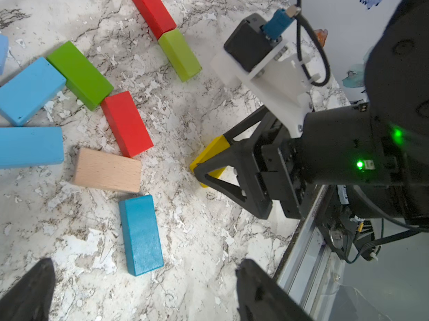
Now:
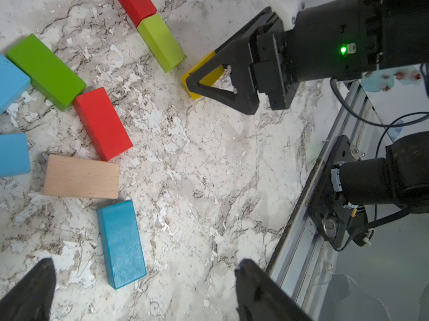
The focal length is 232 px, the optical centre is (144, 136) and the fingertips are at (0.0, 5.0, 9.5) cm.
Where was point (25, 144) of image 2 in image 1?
[61, 136]
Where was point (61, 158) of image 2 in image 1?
[91, 151]
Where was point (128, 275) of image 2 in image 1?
[147, 264]
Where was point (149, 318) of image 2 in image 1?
[164, 309]
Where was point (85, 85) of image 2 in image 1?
[112, 89]
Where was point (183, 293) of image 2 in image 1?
[196, 289]
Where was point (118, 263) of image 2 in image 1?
[138, 252]
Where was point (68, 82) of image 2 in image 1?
[98, 85]
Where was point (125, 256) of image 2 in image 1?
[145, 245]
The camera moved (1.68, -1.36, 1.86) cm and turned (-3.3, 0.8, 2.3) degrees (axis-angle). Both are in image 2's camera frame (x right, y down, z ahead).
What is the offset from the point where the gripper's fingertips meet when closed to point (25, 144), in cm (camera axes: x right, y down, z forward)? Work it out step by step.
Same point in image 1: (61, 136)
Lens distortion: small
Without the rotation = (61, 136) rotated by (3.3, -0.8, -2.3) degrees = (57, 126)
Shift in x = 57 - 25 = 32 px
Pixels from centre = 57 - 144 = -87 px
Depth = (focal length * move right - pixels from centre * move ahead) / shift = (232 * 1.68 - (-87) * 1.86) / 32 = (389.76 - (-161.82)) / 32 = 551.58 / 32 = 17.2 cm
Right of the camera = (x - centre x) * depth / focal length = (25 - 144) * 17.2 / 232 = -8.8 cm
Down from the camera = (y - centre y) * depth / focal length = (144 - 136) * 17.2 / 232 = 0.6 cm
Offset = (right, down, depth) - fingertips = (-8.8, 0.6, 17.2) - (0.0, 5.0, 9.5) = (-8.8, -4.4, 7.7) cm
Between the fingers? no
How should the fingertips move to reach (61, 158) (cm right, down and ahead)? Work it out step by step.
Same point in image 1: (91, 151)
Lens distortion: small
Without the rotation = (91, 151) rotated by (3.3, -0.8, -2.3) degrees = (88, 140)
Shift in x = 88 - 61 = 27 px
Pixels from centre = 88 - 144 = -56 px
Depth = (focal length * move right - pixels from centre * move ahead) / shift = (232 * 1.68 - (-56) * 1.86) / 27 = (389.76 - (-104.16)) / 27 = 493.92 / 27 = 18.3 cm
Right of the camera = (x - centre x) * depth / focal length = (61 - 144) * 18.3 / 232 = -6.5 cm
Down from the camera = (y - centre y) * depth / focal length = (158 - 136) * 18.3 / 232 = 1.7 cm
Offset = (right, down, depth) - fingertips = (-6.5, 1.7, 18.3) - (0.0, 5.0, 9.5) = (-6.5, -3.3, 8.8) cm
Between the fingers? no
